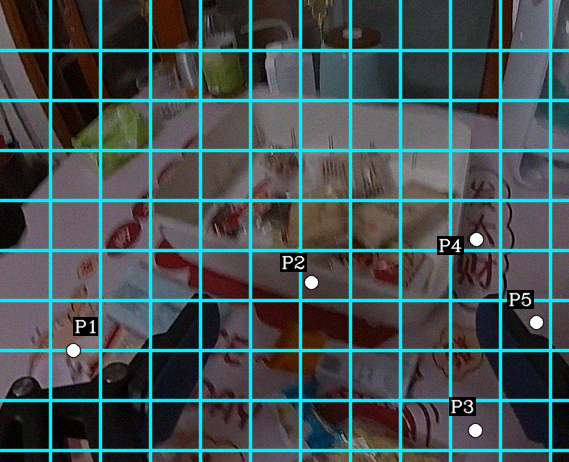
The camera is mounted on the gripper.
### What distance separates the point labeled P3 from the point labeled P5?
5.2 in

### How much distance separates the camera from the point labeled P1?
14.6 in

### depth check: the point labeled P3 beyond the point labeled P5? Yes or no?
no

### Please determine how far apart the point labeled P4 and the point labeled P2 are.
8.2 in

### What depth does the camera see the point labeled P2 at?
12.3 in

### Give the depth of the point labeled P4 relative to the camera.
14.7 in

